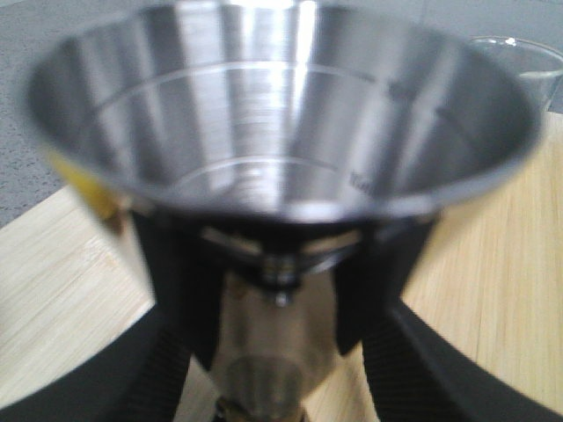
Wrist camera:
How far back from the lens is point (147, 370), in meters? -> Point (147, 370) sits about 0.079 m away.
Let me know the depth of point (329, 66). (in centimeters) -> That's 6.5 cm.
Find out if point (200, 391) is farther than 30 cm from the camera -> Nope
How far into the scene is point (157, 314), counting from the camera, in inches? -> I'd say 3.9 in.
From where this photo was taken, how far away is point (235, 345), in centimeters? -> Depth: 6.0 cm.
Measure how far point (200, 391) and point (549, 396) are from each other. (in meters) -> It's about 0.111 m.
